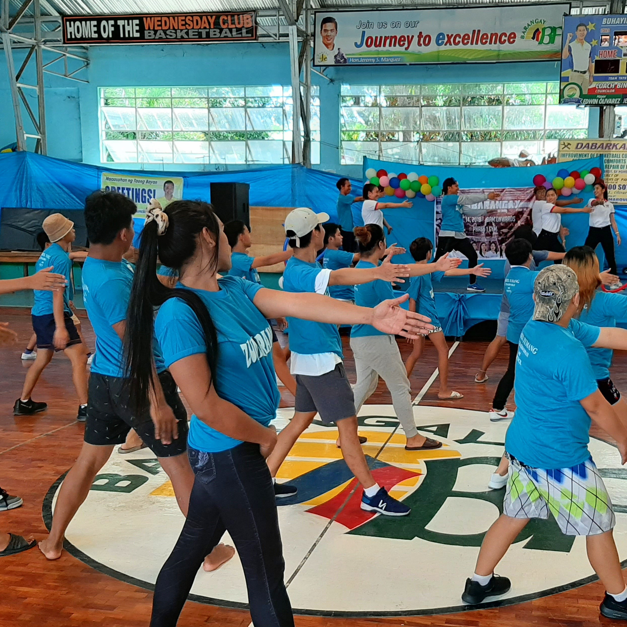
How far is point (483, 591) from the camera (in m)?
3.024
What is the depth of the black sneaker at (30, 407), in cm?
614.4
